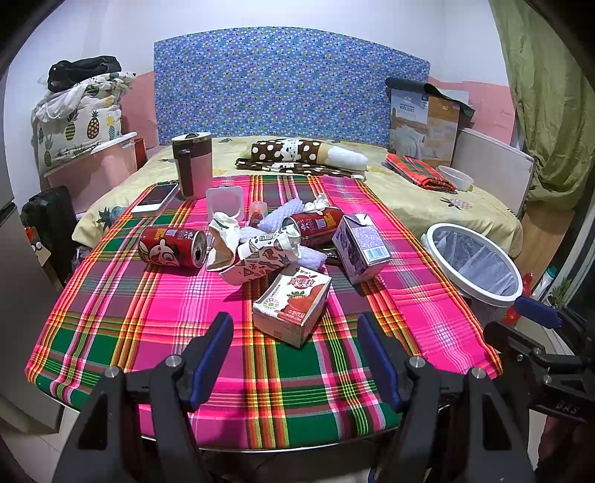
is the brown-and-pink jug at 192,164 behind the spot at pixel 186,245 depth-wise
Yes
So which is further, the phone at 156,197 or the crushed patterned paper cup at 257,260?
The phone
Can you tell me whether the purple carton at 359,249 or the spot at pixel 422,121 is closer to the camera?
The purple carton at 359,249
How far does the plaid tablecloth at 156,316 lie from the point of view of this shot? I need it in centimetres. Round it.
21 cm
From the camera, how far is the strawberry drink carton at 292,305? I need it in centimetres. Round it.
20 cm
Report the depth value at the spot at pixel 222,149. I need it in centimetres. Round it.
109 cm
